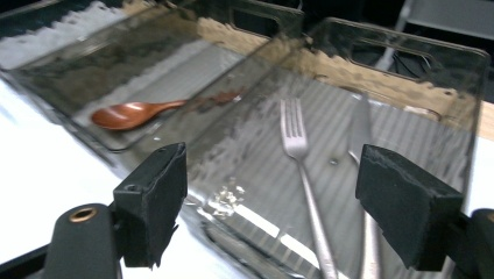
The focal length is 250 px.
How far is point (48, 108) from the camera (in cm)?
21.5
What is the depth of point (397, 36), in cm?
25.1
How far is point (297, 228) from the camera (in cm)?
20.3
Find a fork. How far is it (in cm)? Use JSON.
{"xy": [295, 145], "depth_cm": 25.6}
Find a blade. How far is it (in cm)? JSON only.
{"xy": [360, 136], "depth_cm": 26.1}
